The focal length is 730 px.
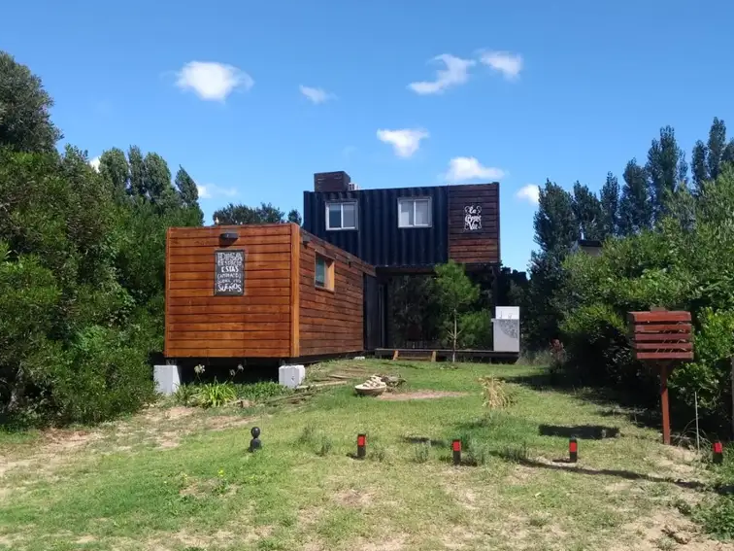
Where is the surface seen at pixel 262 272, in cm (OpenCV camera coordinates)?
(-204, -5, 1423)

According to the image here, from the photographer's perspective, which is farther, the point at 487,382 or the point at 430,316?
the point at 430,316

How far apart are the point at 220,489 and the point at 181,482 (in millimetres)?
507

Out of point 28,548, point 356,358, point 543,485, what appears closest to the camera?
point 28,548

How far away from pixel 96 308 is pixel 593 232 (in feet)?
77.2

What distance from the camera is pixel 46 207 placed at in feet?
39.1

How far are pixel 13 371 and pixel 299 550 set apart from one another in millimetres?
7291

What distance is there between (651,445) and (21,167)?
10.3 meters

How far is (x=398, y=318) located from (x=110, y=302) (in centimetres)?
1703

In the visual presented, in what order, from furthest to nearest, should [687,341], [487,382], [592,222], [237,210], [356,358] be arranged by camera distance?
[237,210]
[592,222]
[356,358]
[487,382]
[687,341]

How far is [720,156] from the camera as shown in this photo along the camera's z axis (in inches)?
1338

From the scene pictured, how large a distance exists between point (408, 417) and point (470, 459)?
287cm

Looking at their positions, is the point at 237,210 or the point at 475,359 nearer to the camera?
the point at 475,359

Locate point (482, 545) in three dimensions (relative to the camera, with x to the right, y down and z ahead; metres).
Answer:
(0.79, 1.87, 5.03)

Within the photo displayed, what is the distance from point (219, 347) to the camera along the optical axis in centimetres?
1436

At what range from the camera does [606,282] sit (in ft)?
45.4

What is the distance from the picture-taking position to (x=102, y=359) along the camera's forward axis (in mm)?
11846

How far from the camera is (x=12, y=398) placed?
10.8 m

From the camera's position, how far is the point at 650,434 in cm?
856

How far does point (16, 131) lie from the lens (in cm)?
1365

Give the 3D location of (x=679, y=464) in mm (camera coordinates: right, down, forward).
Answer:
(3016, 1825, 7136)

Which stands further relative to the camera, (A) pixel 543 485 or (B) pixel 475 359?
(B) pixel 475 359

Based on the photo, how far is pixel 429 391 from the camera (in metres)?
13.0
